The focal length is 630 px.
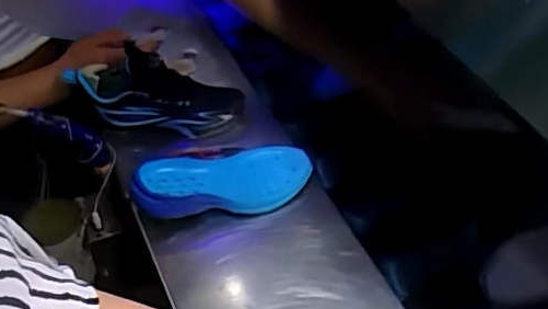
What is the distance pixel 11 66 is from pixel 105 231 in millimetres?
268

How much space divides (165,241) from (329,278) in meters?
0.20

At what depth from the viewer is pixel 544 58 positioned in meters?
0.45

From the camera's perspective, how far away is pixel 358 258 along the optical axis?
0.76 metres

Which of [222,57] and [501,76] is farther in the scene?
[222,57]

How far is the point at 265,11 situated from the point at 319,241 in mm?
333

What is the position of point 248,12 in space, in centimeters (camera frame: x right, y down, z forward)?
(-3.7, -19.8, 89.6)

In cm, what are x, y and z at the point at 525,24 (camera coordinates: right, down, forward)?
(16.9, -8.7, 45.0)

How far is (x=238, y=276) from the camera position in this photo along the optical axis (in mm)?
734

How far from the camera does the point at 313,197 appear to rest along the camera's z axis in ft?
2.73

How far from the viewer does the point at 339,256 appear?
753 mm

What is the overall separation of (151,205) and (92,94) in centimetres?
19.7

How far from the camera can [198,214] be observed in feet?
2.52

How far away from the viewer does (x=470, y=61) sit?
485 mm

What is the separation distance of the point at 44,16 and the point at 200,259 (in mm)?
750

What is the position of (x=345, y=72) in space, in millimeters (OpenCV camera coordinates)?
(100, -117, 930)

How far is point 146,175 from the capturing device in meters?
0.76

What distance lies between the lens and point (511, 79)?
1.528ft

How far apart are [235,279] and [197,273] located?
0.149 feet
